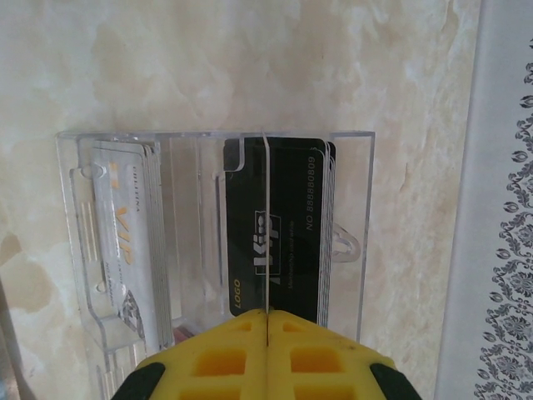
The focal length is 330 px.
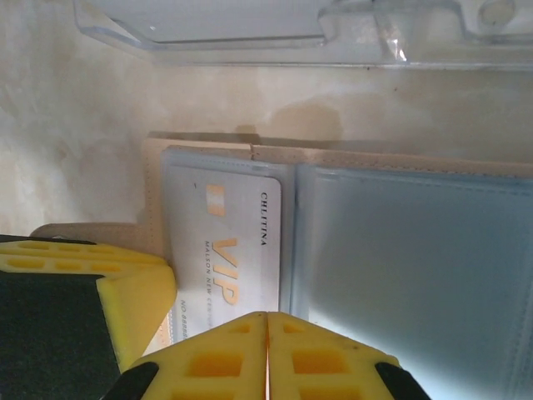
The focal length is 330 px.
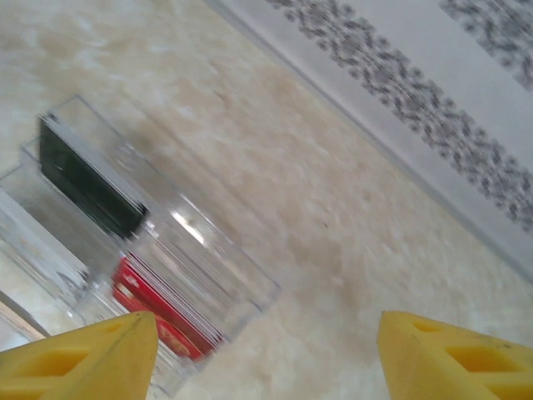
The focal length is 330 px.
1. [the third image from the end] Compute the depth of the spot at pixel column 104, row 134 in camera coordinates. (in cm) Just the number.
16.1
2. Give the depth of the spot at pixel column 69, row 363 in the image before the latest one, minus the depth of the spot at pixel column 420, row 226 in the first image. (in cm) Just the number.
-25.3
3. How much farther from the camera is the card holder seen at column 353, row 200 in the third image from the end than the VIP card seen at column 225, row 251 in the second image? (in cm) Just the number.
15.6
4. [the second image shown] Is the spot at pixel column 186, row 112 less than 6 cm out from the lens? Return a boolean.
False
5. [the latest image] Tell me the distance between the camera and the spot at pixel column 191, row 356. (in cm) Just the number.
24.2
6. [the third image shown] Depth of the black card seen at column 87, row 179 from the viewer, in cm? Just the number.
21.5
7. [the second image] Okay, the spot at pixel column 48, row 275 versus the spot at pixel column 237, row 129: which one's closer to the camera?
spot at pixel column 48, row 275
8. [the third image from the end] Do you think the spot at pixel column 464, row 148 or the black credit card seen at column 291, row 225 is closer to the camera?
black credit card seen at column 291, row 225
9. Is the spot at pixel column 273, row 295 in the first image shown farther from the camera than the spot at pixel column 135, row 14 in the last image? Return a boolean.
False
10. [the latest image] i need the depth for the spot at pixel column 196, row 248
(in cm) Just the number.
32.2
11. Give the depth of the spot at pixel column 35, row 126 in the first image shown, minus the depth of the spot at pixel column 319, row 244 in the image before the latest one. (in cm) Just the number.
4.3
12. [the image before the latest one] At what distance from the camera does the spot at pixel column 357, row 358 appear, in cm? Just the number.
6.5
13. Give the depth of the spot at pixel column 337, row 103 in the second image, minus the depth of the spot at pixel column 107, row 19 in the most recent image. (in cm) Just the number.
-27.6
